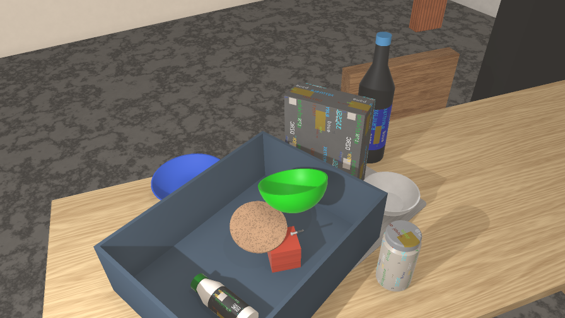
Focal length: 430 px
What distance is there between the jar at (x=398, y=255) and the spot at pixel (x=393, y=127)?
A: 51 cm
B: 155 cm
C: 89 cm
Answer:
A
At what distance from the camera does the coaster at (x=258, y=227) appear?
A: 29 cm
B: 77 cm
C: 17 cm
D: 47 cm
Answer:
B
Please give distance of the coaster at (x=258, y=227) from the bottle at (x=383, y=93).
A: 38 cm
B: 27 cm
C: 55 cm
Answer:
A
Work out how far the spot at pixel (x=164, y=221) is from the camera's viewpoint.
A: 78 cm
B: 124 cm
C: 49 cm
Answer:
A
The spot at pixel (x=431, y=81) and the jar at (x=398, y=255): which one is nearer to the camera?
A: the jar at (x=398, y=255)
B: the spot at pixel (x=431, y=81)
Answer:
A
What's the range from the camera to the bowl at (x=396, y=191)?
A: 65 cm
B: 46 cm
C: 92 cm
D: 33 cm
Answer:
C
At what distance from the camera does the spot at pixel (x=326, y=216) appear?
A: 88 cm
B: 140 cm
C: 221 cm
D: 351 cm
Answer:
A
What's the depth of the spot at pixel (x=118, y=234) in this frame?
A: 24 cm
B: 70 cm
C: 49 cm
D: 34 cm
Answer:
B
